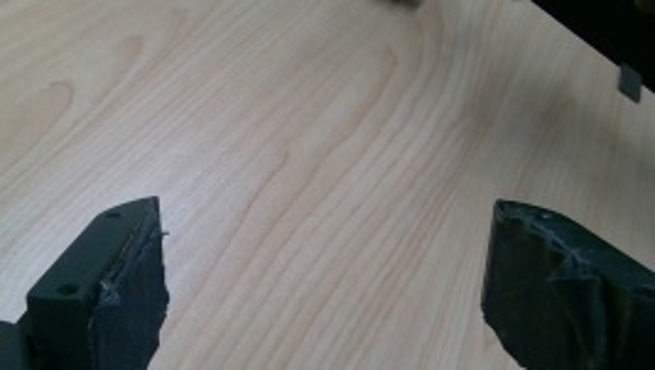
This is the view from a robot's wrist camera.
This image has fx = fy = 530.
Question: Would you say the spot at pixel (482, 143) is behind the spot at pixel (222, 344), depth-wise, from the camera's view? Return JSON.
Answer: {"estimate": true}

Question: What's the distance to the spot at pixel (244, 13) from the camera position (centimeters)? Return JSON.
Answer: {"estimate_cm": 31.0}

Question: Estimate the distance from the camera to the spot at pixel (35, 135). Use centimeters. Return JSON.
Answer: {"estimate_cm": 20.6}

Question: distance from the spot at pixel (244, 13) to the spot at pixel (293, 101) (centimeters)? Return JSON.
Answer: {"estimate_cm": 6.6}

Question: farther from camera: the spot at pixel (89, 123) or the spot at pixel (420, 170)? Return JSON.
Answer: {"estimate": "spot at pixel (420, 170)"}

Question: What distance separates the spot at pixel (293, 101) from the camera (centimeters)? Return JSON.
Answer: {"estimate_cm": 28.6}

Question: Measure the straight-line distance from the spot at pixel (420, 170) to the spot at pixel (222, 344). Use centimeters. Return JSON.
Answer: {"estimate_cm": 15.5}

